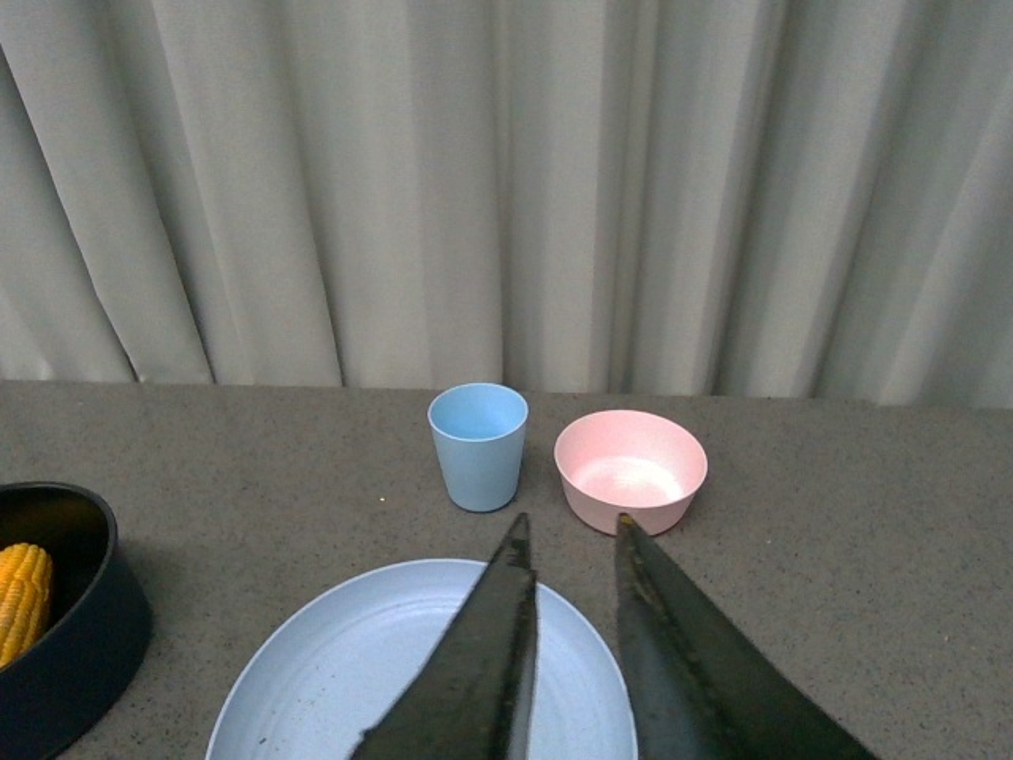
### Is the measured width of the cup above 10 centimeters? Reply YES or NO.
NO

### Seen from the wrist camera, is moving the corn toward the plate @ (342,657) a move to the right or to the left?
Right

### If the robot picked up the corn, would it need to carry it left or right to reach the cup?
Right

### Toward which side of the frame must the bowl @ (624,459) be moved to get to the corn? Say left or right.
Left

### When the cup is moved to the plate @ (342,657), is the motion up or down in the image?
Down

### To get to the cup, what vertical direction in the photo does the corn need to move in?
Up

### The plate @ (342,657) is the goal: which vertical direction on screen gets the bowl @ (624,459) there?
Down

